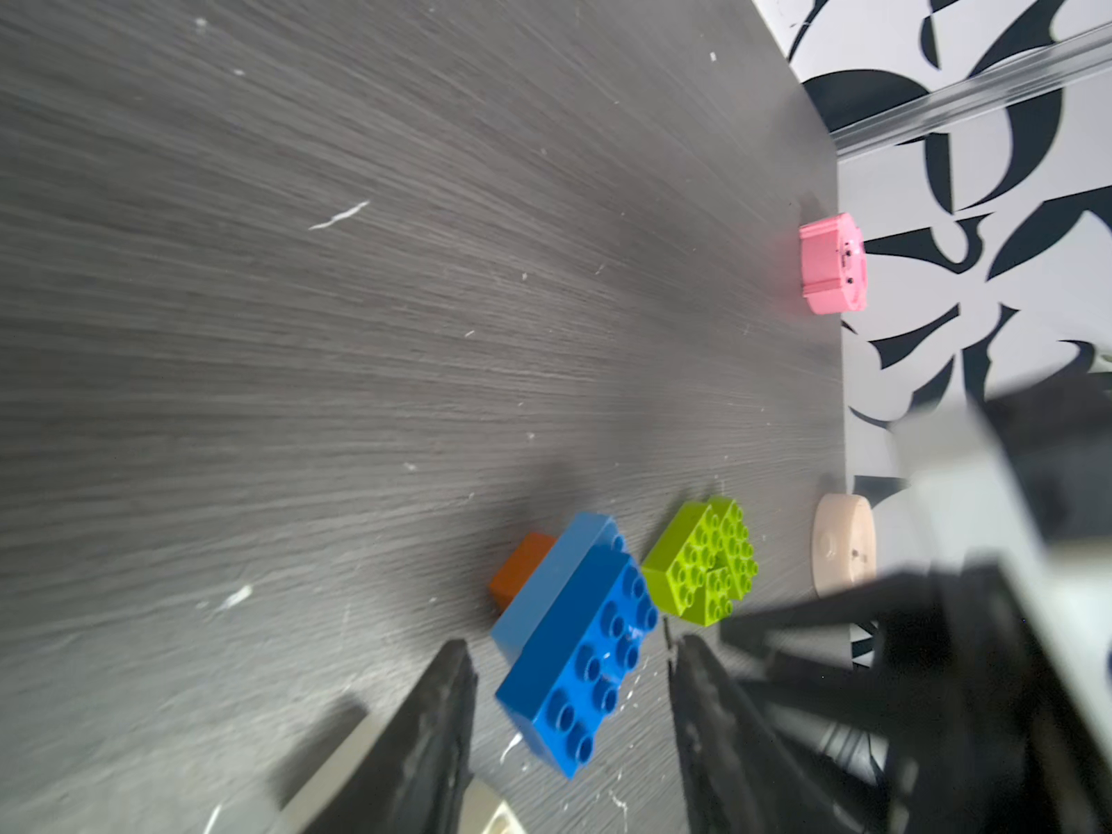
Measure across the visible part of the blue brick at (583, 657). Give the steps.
True size ≈ 3.4 cm
Endpoints: (536, 628), (622, 681)
Size in the image = √((622 - 536)² + (681 - 628)²) = 101 px
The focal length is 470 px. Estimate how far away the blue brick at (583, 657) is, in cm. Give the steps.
Distance from the camera = focal length × true size / size in the image = 470 × 3.4 / 101 = 15.8 cm
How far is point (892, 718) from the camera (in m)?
0.135
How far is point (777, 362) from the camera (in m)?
0.460
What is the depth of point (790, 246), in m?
0.506
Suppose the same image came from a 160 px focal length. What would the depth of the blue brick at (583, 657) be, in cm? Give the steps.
Distance from the camera = focal length × true size / size in the image = 160 × 3.4 / 101 = 5.4 cm
